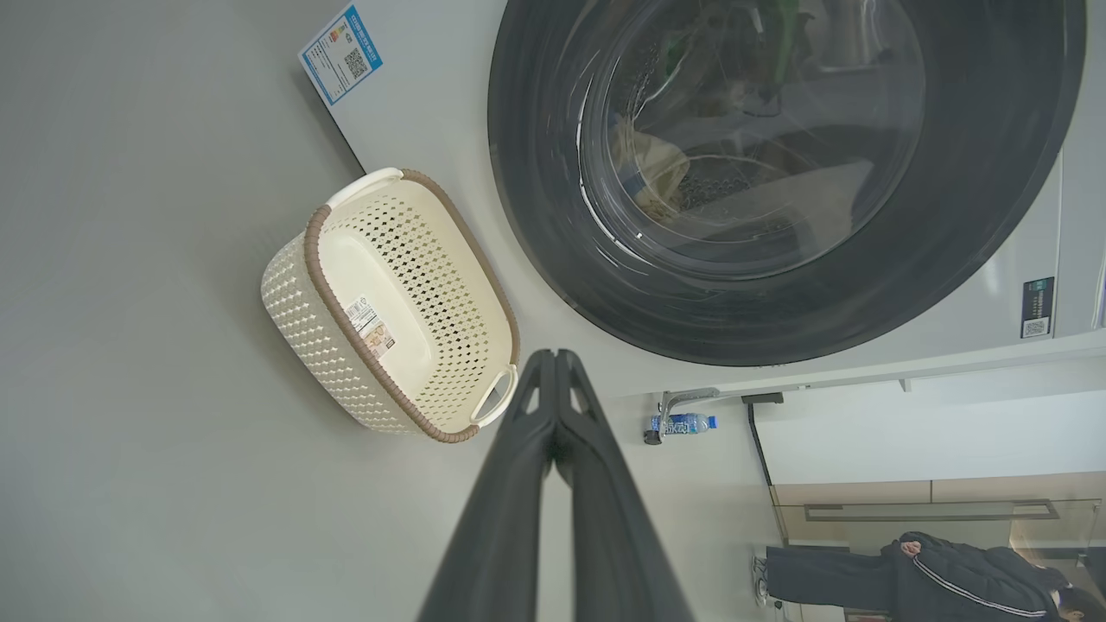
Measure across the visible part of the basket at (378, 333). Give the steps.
Real size ≈ 24.1 cm
Edge pixels: (318, 379), (483, 255)
Size in the image = √((483 - 318)² + (379 - 255)²) = 206 px
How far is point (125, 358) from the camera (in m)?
0.332
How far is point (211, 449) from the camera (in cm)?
36.8
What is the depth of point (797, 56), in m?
0.378
